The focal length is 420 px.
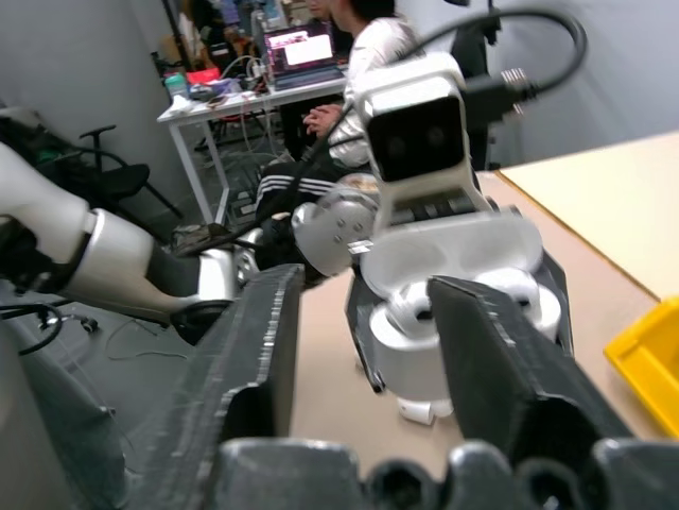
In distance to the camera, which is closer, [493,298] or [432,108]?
[493,298]

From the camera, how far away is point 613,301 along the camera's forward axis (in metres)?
0.405

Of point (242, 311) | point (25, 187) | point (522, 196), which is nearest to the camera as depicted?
point (242, 311)

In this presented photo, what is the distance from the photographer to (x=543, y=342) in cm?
6.8

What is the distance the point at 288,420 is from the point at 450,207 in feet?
0.467

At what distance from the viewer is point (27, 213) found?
0.829 feet

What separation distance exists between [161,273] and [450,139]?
9.32 inches

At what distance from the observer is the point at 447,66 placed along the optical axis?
17.3 centimetres

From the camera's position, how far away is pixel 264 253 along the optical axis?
0.325m

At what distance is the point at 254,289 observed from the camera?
0.258ft

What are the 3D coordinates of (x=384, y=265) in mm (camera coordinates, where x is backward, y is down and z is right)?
(-165, 4, 20)

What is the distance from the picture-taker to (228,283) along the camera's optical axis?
0.332 meters

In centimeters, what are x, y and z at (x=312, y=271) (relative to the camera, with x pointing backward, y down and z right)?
(-32.5, 1.3, -1.7)

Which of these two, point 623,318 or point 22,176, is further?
point 623,318

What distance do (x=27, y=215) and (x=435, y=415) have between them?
0.323 metres

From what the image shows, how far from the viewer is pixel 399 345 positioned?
13.5 cm

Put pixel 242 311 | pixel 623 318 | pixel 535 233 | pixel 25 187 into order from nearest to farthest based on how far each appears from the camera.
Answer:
pixel 242 311 < pixel 535 233 < pixel 25 187 < pixel 623 318

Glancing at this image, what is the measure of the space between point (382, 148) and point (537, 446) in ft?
0.445

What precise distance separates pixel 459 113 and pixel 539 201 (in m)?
0.481

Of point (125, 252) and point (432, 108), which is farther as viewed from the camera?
point (125, 252)

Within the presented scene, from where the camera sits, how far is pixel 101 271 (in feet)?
0.933

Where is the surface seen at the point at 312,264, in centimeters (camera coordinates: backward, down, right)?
(-31.5, 0.7, -1.6)

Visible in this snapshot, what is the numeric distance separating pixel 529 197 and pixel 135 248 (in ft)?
1.761
